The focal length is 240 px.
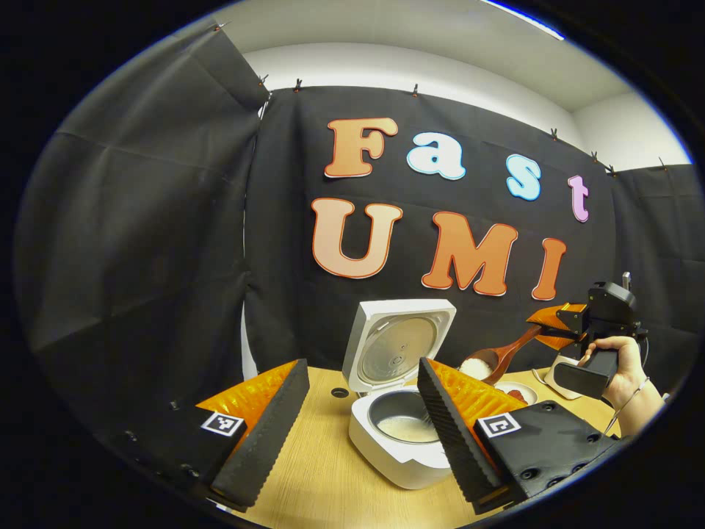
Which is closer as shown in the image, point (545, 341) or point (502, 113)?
point (545, 341)

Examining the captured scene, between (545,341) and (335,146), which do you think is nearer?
(545,341)

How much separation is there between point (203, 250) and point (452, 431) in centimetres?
79.6

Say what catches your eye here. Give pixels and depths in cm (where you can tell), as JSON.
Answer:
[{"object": "pale wooden table", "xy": [318, 470]}, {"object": "wooden spoon", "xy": [499, 358], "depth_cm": 27.4}, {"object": "white rice cooker", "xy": [399, 441], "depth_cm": 31.6}]

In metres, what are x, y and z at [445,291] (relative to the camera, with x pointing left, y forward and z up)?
(-0.345, 0.820, -0.113)

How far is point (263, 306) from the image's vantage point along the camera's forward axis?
94.1 cm

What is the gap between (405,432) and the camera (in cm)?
43.4

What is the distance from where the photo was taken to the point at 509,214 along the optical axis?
30.02 inches

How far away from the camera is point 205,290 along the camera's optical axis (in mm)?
672

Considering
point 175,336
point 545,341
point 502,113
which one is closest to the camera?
point 545,341

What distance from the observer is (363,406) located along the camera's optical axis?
41.5 cm

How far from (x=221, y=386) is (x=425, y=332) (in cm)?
83.2

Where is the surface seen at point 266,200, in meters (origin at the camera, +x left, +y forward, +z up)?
(0.350, 0.875, 0.295)

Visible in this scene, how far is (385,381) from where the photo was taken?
0.468 metres

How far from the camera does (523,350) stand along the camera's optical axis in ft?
2.586

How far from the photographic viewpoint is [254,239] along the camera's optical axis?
896 mm

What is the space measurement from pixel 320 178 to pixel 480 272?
2.415 feet

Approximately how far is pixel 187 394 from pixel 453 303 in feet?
3.373
